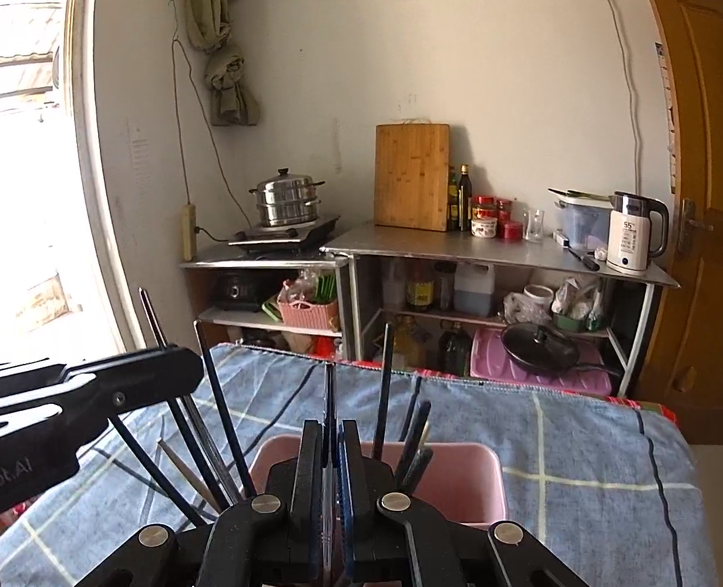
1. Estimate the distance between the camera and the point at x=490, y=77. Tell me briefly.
Around 1184 millimetres.
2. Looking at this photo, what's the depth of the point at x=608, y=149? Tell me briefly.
Its depth is about 1107 millimetres.
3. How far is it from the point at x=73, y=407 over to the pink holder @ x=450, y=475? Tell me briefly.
About 205 millimetres apart.
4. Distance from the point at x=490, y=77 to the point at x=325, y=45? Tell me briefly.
approx 709 millimetres
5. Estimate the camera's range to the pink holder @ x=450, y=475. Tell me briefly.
That's 201 millimetres.
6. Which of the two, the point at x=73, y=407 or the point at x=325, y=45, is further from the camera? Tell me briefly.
The point at x=325, y=45, by depth.
